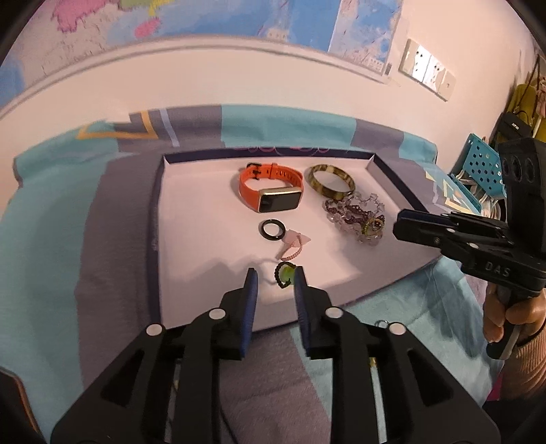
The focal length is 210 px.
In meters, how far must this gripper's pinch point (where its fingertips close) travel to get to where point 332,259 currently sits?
0.073

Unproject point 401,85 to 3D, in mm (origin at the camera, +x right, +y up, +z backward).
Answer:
(278, 296, -328)

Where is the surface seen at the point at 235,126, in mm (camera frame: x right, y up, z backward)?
(-60, 144, -297)

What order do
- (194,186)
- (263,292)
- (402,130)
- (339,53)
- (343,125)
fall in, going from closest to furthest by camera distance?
(263,292), (194,186), (339,53), (343,125), (402,130)

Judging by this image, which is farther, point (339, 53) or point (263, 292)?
point (339, 53)

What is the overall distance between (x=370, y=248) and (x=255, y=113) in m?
0.252

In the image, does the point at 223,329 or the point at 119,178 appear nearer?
the point at 223,329

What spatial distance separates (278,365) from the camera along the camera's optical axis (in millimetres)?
117

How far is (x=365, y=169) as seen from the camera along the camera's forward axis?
31.1 centimetres

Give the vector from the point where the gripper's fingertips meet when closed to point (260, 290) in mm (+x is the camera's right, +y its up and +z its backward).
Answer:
(-10, -17, -21)

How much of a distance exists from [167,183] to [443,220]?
0.269 m

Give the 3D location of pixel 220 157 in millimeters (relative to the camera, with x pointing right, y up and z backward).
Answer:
(-61, 71, -224)

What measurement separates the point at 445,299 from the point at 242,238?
238 millimetres

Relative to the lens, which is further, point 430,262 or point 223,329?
point 430,262

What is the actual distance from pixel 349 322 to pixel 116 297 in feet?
0.519

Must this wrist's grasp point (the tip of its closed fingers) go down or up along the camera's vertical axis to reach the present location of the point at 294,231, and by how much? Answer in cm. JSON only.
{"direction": "up", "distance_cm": 2.5}

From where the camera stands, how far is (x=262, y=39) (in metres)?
0.220

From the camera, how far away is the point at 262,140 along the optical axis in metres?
0.325

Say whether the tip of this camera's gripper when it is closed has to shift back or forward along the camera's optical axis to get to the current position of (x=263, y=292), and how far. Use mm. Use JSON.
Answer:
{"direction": "forward", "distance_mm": 20}

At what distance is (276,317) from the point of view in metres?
0.139

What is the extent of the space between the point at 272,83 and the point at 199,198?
222 mm

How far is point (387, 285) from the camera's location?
13.9cm

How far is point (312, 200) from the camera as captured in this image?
0.759ft

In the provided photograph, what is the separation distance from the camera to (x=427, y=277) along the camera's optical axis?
0.188m

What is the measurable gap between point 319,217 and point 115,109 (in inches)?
13.13

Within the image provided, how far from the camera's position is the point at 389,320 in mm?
150

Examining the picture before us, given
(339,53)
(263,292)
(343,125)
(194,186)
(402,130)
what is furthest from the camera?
(402,130)
